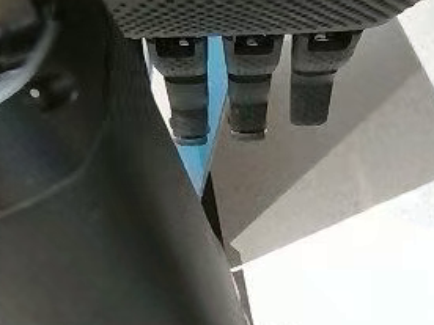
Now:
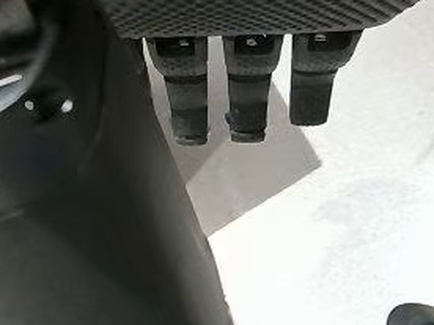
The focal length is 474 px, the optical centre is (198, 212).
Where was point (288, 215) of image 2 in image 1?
[426, 215]
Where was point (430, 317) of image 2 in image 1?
out of view
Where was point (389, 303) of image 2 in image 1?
out of view
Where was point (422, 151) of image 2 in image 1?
out of view
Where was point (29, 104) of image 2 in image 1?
on the gripper
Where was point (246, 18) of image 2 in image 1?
on the gripper
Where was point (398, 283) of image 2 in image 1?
out of view
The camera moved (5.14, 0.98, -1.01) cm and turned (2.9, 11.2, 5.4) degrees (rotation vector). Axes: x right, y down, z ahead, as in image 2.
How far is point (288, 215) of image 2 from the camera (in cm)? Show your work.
In image 1: (426, 215)
Lens distortion: small
Corrected for the turn = (426, 215) rotated by (-2.9, -11.2, -5.4) degrees = (321, 222)
Shift in x = 321 − 288 = 33 px
Pixels from centre = 321 − 198 = 123 px
Depth = (focal length × move right − pixels from centre × move ahead) / shift = (474 × 5.14 − 123 × (-1.01)) / 33 = (2436.36 − (-124.23)) / 33 = 2560.59 / 33 = 77.6 cm
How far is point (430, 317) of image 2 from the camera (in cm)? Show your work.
In image 1: out of view, so can't triangulate
Depth by eye ≈ 57.4 cm
